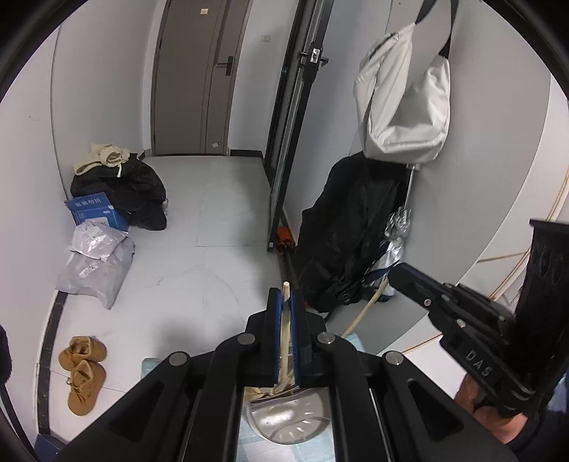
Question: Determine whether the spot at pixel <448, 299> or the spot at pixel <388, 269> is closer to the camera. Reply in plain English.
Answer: Looks like the spot at pixel <448, 299>.

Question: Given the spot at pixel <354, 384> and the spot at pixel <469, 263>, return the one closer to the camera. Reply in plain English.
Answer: Going with the spot at pixel <354, 384>.

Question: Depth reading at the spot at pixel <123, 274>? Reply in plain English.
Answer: Close to 83 centimeters.

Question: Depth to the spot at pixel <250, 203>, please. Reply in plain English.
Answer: 155 centimeters or so.

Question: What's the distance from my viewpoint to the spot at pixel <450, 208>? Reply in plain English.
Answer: It's 33 centimeters away.

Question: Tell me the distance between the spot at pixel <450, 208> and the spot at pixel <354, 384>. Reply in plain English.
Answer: About 42 centimeters apart.

